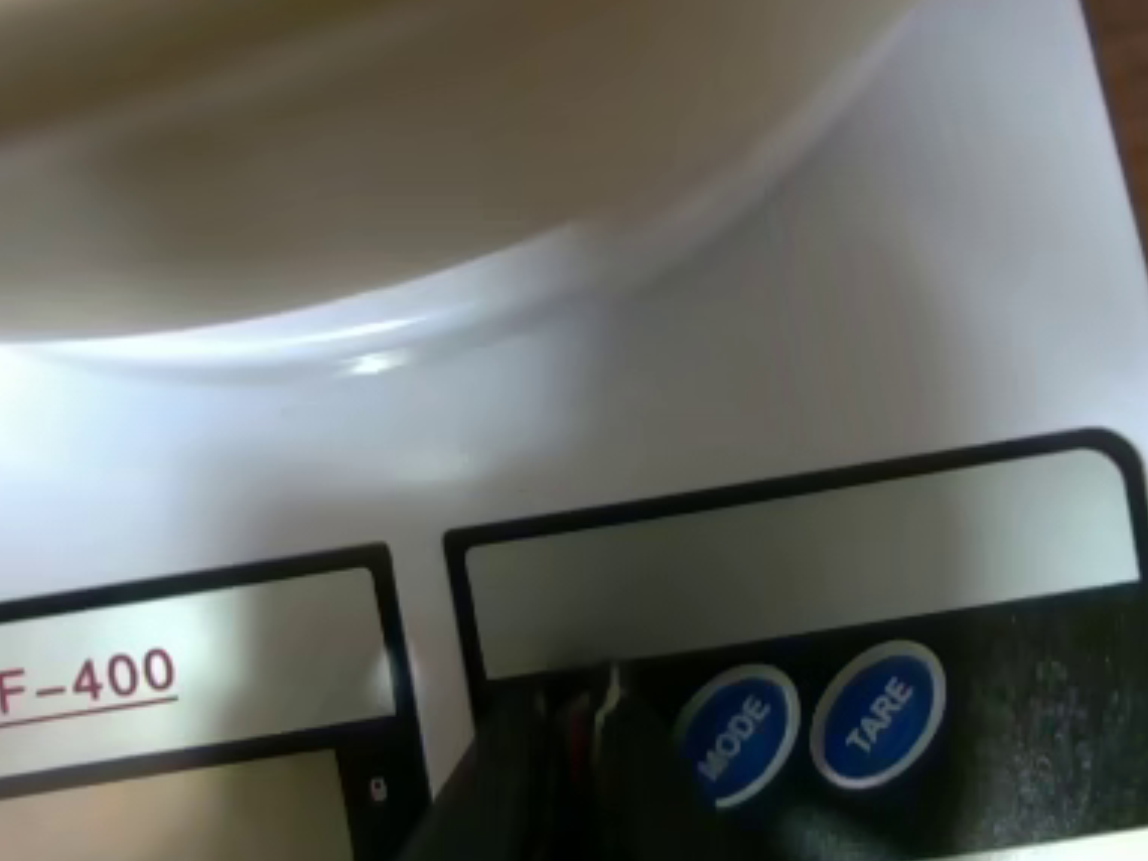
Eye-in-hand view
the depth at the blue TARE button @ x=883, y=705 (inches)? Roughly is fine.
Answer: Around 4 inches
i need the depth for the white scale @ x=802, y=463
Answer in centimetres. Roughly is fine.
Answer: Around 9 centimetres
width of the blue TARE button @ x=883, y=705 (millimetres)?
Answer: Around 15 millimetres
